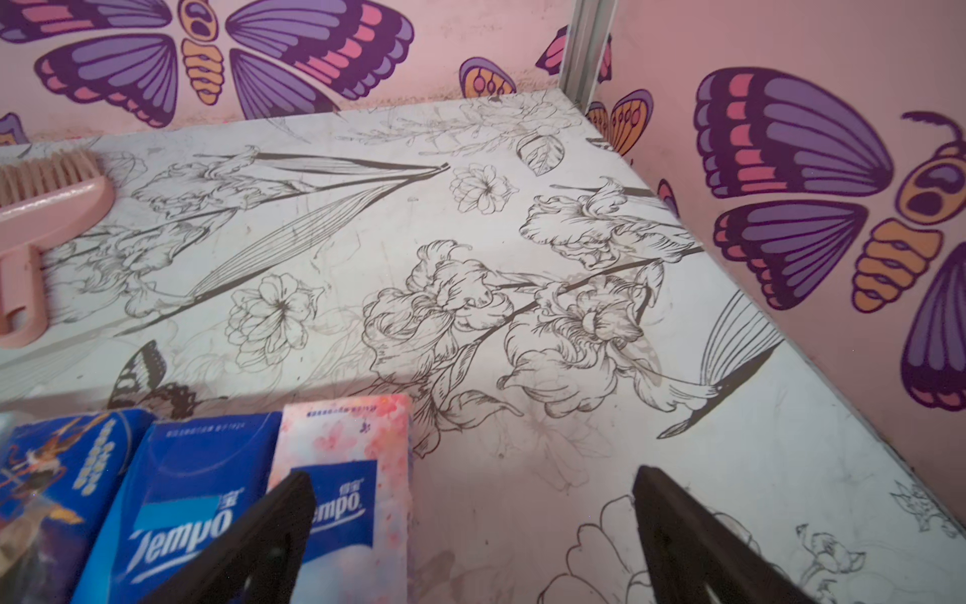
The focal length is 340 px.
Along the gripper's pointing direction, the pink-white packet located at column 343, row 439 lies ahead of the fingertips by 1.3 inches.
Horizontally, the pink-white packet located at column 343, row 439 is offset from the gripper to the left.
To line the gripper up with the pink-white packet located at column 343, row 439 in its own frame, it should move 2.1 inches to the left and 0.8 inches down.
